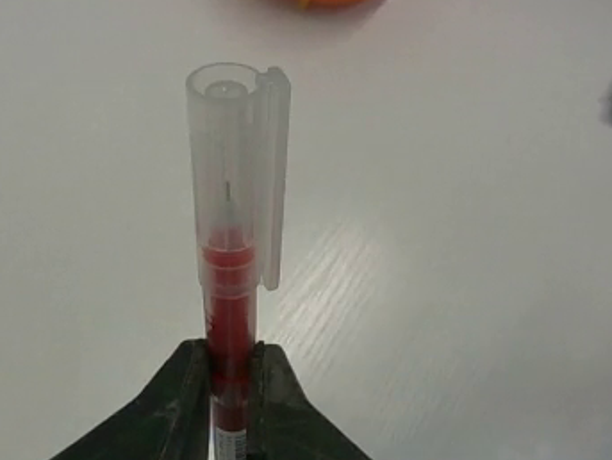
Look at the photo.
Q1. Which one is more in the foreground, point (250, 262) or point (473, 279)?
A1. point (250, 262)

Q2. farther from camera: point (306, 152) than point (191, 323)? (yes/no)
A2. Yes

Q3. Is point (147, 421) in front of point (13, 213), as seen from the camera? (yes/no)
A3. Yes

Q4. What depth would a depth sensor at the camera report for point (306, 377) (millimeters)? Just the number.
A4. 428

